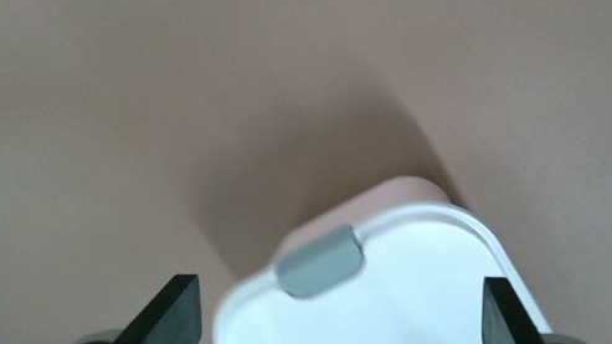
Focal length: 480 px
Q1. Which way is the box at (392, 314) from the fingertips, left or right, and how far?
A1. 26 millimetres right

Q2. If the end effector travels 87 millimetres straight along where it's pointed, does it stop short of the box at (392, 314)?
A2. Yes

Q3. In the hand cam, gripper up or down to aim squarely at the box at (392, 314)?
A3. Down

